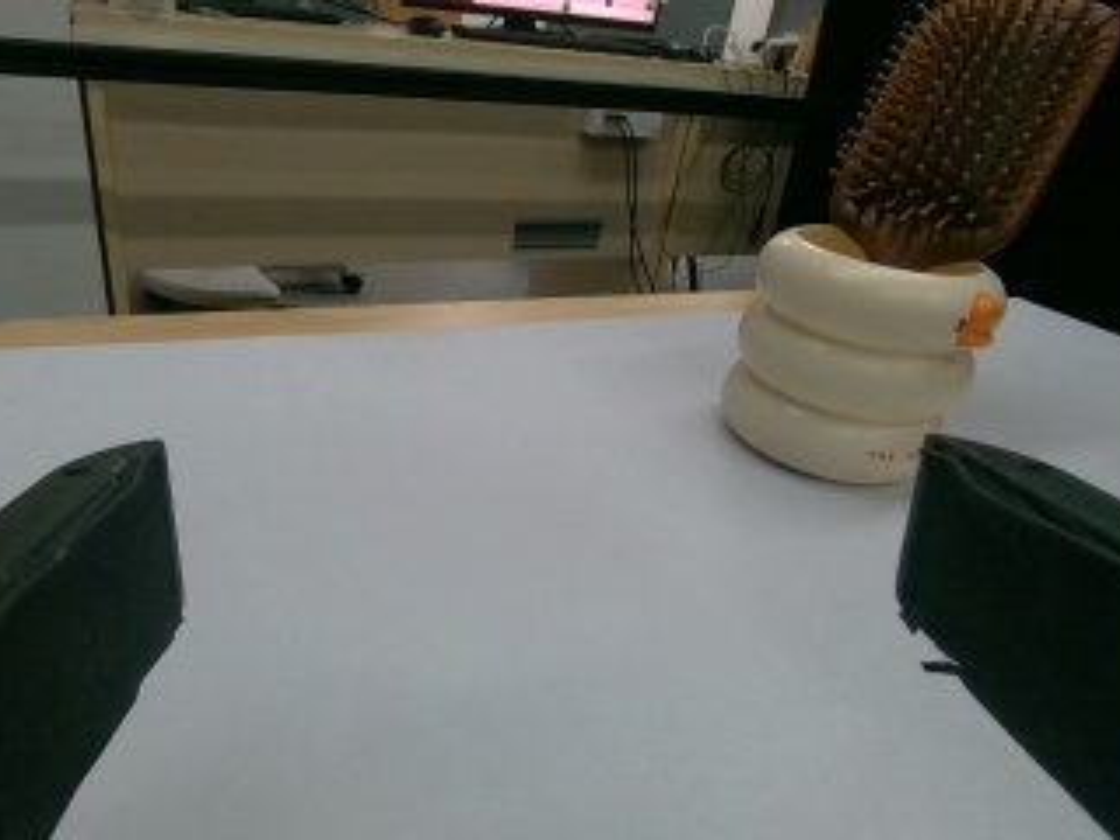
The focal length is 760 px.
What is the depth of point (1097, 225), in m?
1.01
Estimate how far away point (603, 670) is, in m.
0.23
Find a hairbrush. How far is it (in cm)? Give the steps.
Pixel: (981, 96)
Edge pixels: (879, 73), (1051, 166)
Apparent span = sqrt((1051 - 879)^2 + (166 - 73)^2) = 196 px
True span ≈ 8.5 cm
Distance = focal length * true span / apparent span = 760 * 8.5 / 196 = 33.0 cm
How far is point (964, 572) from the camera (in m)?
0.08
